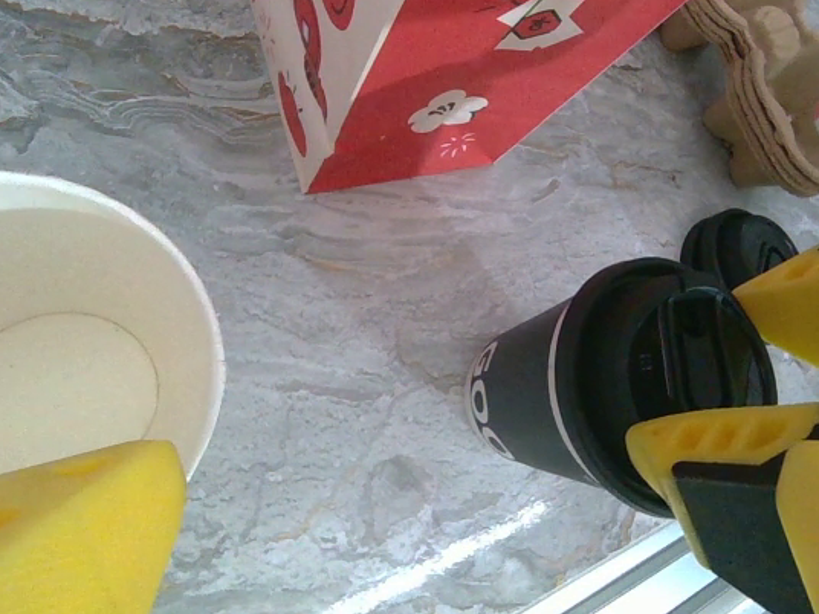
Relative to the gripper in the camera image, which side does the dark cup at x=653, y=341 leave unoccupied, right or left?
Left
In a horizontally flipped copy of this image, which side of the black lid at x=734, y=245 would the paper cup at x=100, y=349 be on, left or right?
Right
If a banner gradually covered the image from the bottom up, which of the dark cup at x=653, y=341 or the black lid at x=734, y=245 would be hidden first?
The dark cup
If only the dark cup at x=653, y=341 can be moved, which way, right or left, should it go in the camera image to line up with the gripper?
Left
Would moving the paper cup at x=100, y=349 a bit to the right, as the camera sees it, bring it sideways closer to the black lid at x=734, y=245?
Yes
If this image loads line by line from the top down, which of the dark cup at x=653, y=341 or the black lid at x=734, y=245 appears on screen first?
The black lid
